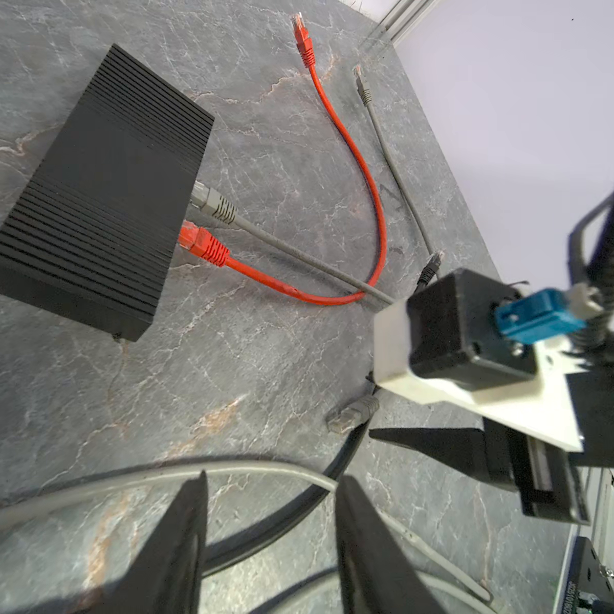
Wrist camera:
If the red plug located at (203, 247) gets towed away from the middle of the image, which side goes last, left or right? Answer: right
If you pull the red plug located at (203, 247) toward the centre of the photo, on which side of it are you, right or left? Answer: right
If I want to set a napkin beside the switch located at (108, 196) on the side away from the grey plug located at (214, 205), which side of the switch located at (108, 196) is that in the image, left or right? Answer: left
Imagine showing someone this image flipped left-to-right; which object would they see farther left, the switch located at (108, 196) or the grey plug located at (214, 205)? Answer: the grey plug
